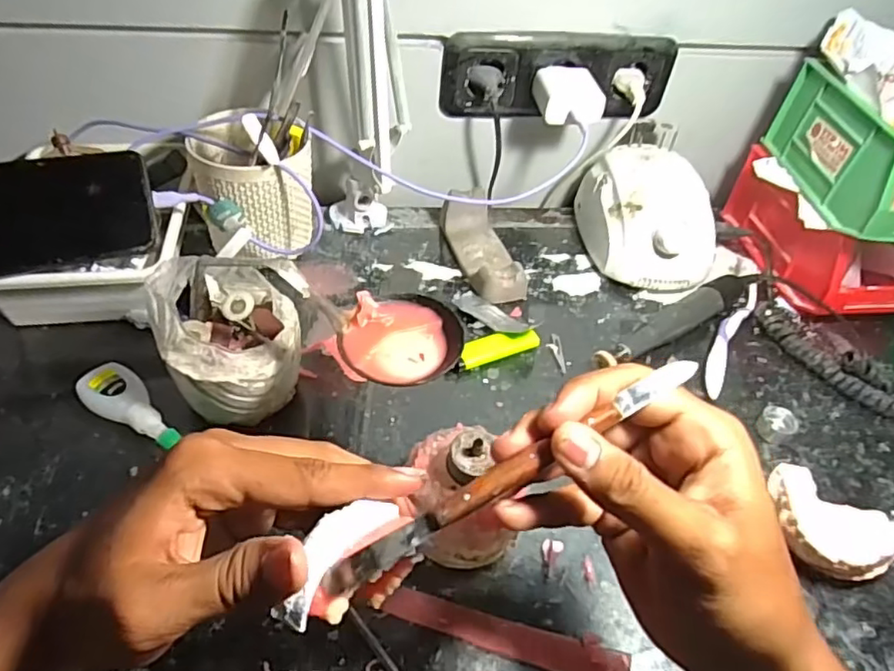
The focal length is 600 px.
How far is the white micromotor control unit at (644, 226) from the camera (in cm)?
57.8
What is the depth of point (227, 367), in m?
0.363
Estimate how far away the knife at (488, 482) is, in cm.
24.4
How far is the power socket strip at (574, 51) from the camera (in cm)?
56.7
